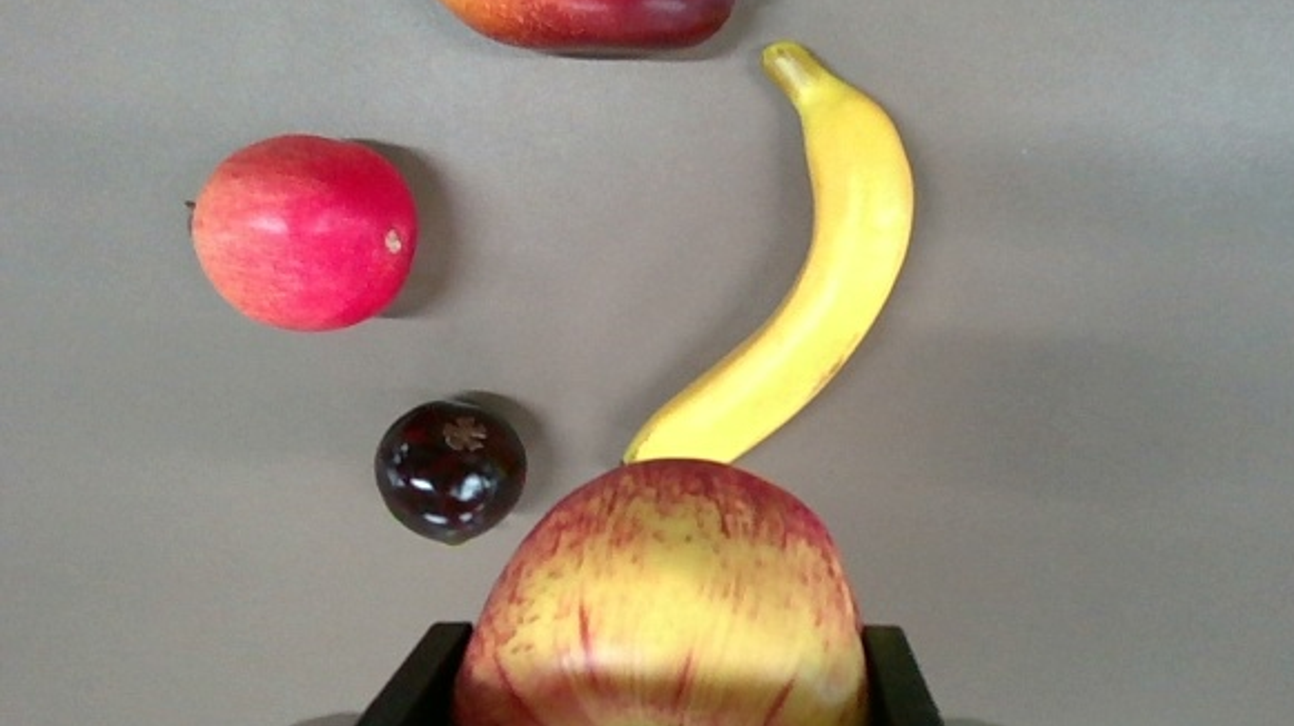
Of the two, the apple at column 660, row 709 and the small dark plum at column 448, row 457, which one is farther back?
The small dark plum.
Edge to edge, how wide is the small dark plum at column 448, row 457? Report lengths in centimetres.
I'd estimate 5.9 centimetres.
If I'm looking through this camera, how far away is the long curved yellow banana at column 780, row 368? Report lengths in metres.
I'd say 0.343 metres.
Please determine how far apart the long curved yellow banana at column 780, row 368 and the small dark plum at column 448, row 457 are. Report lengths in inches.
Roughly 5.4 inches in a straight line.
